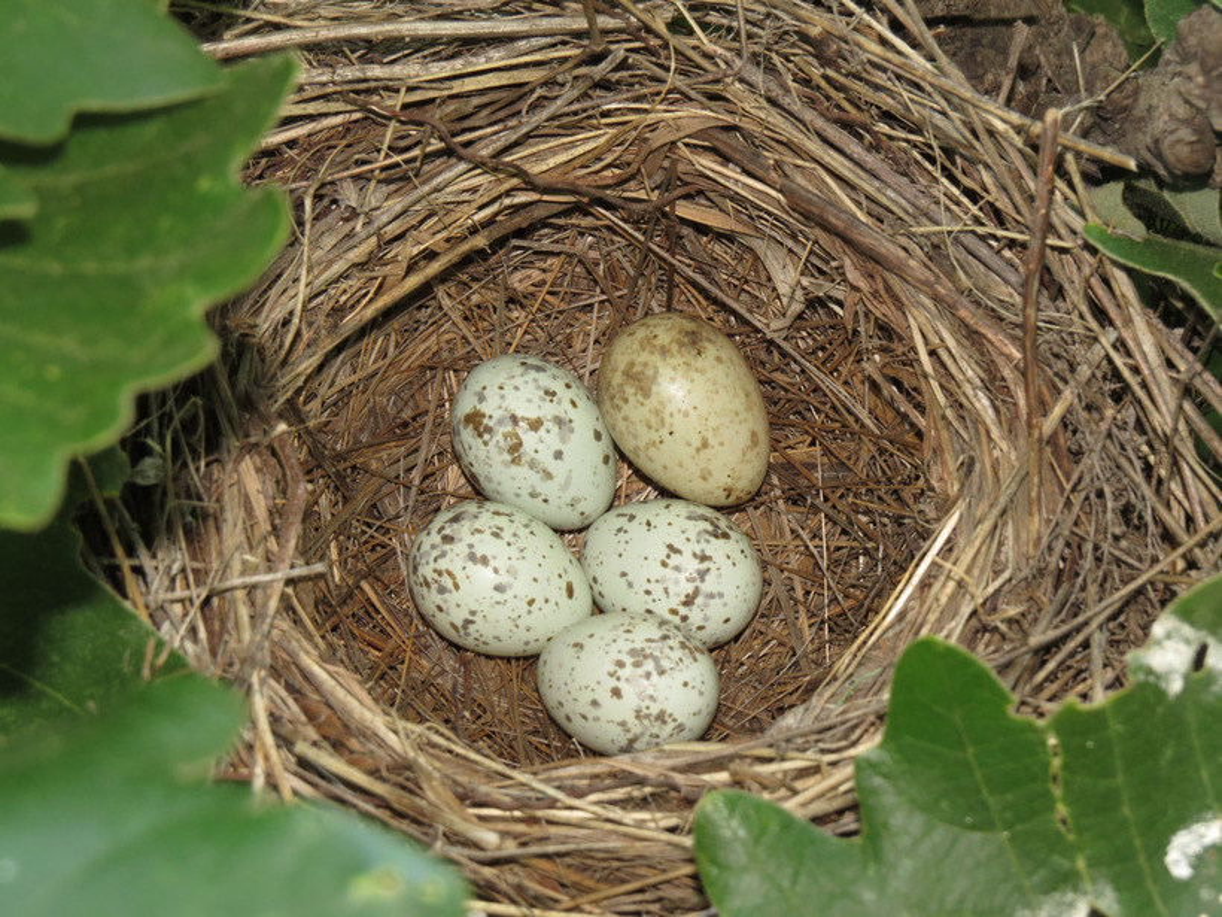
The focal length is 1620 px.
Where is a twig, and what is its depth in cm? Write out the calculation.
Location: (1031, 319)
Edge pixels: (1027, 552), (1049, 109)
Size in the image = √((1049 − 1027)² + (552 − 109)²) = 444 px
Real size ≈ 4.7 cm
Depth = focal length × real size / size in the image = 1620 × 4.7 / 444 = 17.1 cm
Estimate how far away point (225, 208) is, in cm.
12.7
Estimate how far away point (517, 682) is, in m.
0.20
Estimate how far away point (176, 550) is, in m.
0.17
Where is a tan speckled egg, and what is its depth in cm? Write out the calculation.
Location: (686, 409)
Edge pixels: (629, 325), (747, 498)
Size in the image = √((747 − 629)² + (498 − 325)²) = 209 px
Real size ≈ 2.6 cm
Depth = focal length × real size / size in the image = 1620 × 2.6 / 209 = 20.2 cm
